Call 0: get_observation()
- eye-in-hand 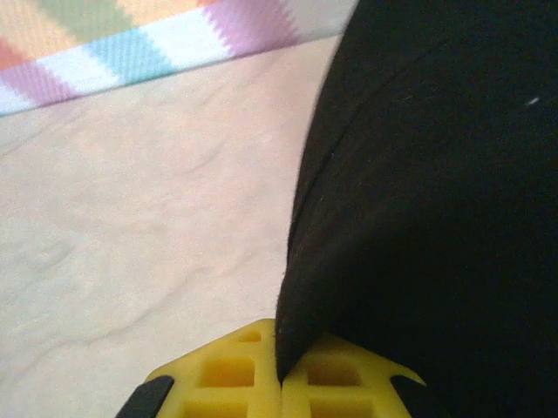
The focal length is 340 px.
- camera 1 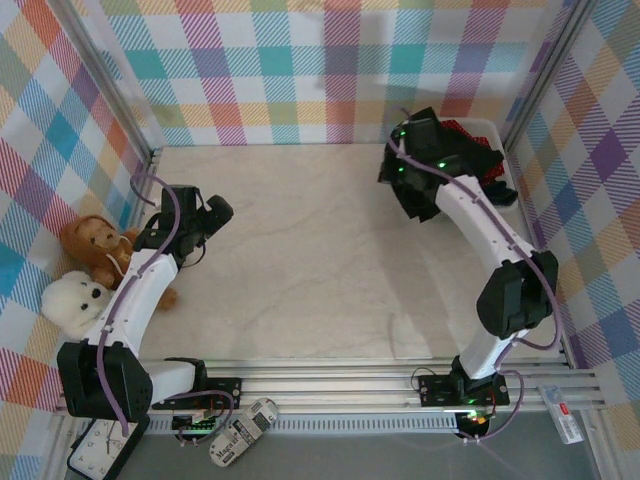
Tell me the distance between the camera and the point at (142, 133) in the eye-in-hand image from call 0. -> 45.6 cm.
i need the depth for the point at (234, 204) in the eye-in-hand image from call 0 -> 37.9 cm.
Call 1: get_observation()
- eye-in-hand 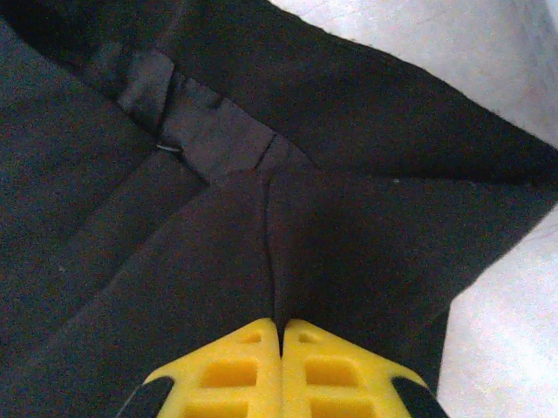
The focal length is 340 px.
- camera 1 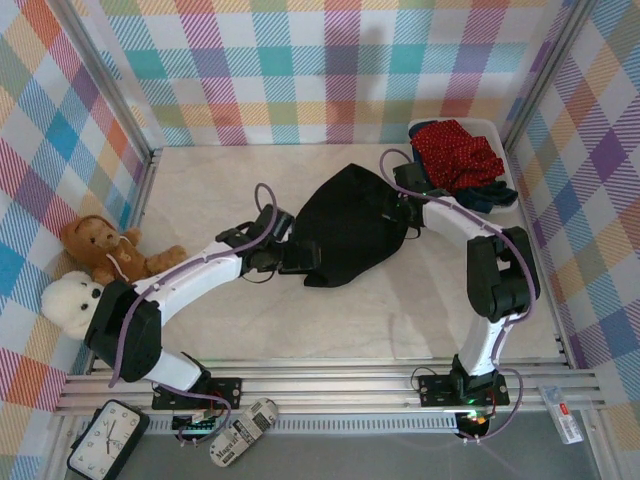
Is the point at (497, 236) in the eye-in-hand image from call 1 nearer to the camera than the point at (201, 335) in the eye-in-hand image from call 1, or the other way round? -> The point at (497, 236) in the eye-in-hand image from call 1.
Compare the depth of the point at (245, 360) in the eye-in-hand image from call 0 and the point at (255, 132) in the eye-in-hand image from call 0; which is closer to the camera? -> The point at (245, 360) in the eye-in-hand image from call 0.
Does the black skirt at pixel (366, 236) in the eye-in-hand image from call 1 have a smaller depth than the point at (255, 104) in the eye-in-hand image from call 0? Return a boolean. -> True
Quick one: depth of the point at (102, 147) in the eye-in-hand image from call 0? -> 47.5 cm.
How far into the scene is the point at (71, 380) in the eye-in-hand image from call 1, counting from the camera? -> 15.4 cm.
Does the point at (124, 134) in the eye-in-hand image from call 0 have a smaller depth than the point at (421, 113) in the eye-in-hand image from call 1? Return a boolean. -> False
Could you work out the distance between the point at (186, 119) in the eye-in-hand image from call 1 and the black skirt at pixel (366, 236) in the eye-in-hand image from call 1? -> 11.6 cm.
